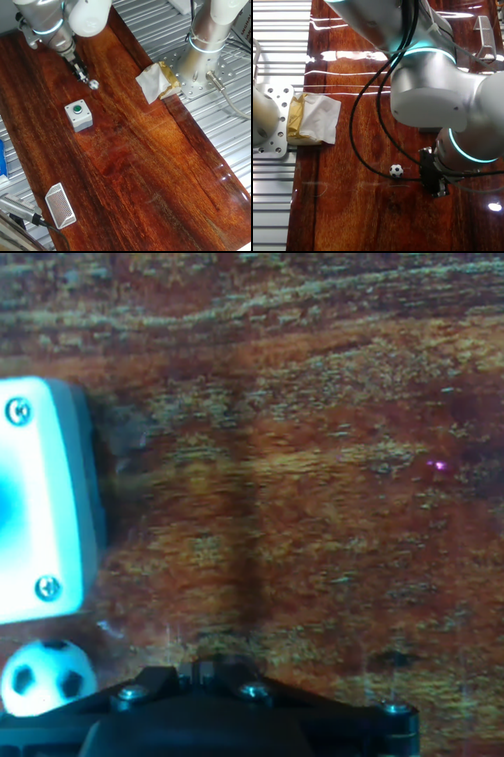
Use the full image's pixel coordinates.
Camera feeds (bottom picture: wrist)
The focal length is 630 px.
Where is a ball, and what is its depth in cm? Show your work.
Pixel: (46, 675)
Edge pixels: (0, 692), (87, 657)
Size in pixels = sqrt((87 - 0)^2 + (692 - 657)^2) = 94 px
Real size: about 3.7 cm
Distance from the camera = focal length * real size / size in pixels = 630 * 3.7 / 94 = 24.8 cm
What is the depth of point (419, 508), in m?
0.265
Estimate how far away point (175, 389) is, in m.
0.252
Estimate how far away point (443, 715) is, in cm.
28.0
